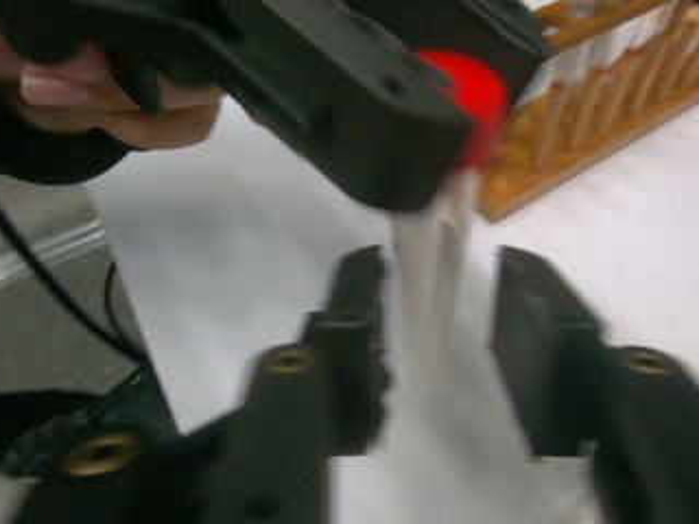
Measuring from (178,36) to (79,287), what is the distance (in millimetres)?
1230

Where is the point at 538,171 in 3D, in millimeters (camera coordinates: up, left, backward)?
(58, -120, -291)

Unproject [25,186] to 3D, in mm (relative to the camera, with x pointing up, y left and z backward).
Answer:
(207, 884, -1380)

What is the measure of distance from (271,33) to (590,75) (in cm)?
25.2

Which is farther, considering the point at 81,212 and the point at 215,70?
the point at 81,212

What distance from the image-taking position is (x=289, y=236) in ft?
0.99

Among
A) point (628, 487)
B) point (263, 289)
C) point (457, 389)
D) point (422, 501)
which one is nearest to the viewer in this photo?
point (628, 487)

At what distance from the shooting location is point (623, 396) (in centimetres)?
5.8

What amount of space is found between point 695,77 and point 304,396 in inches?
16.04

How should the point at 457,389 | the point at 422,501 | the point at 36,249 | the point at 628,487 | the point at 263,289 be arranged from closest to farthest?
the point at 628,487
the point at 422,501
the point at 457,389
the point at 263,289
the point at 36,249

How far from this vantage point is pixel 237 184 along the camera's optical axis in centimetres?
33.7

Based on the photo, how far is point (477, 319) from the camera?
0.25 meters

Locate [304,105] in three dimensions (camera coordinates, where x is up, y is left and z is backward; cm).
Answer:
(2.1, 0.6, -6.4)

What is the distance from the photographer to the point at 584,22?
10.36 inches

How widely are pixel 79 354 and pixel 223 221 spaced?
893 mm

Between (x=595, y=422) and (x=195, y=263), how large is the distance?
263 mm

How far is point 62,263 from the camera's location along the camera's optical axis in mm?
1199

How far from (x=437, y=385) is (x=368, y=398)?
16.1cm

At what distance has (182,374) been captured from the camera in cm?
25.0

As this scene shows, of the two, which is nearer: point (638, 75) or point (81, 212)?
point (638, 75)

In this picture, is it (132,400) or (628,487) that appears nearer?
(628,487)

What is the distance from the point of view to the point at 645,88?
29.4 centimetres

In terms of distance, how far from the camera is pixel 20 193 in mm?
1365
